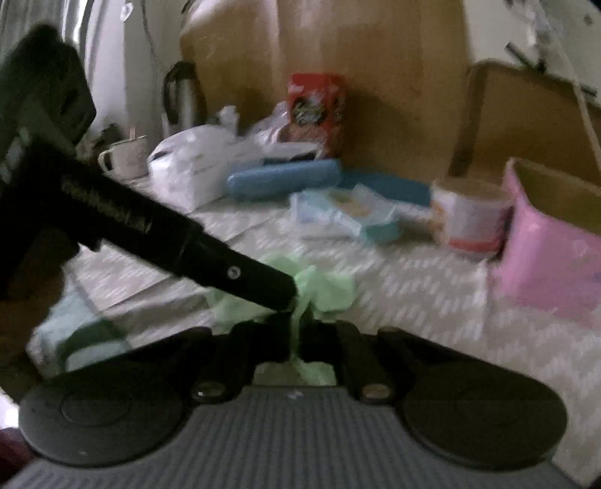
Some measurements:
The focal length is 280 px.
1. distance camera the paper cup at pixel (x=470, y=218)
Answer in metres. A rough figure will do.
0.20 m
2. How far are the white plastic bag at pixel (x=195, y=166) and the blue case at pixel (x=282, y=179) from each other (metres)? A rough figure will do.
0.11 m
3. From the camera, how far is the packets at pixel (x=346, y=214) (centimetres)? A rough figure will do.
24 cm
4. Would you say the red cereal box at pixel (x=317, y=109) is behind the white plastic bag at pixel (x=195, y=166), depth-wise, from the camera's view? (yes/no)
yes
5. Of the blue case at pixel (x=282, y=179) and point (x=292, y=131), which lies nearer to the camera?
the blue case at pixel (x=282, y=179)
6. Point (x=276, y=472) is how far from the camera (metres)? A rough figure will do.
0.03 m
